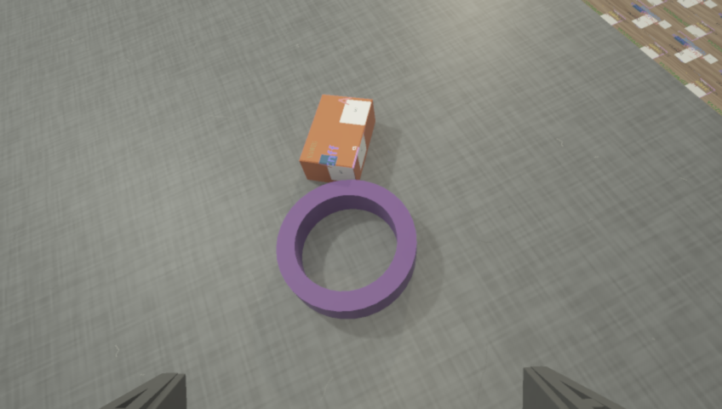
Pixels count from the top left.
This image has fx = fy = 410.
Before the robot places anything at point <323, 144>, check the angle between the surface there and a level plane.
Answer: 0°
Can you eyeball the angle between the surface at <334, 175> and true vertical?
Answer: 0°
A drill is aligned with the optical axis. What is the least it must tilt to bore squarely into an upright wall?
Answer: 61°
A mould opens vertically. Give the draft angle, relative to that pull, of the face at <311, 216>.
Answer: 1°
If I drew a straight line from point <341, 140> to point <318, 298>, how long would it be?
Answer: 12.9 cm
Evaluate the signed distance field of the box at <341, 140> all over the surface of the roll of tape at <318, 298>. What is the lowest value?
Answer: 0.7 cm
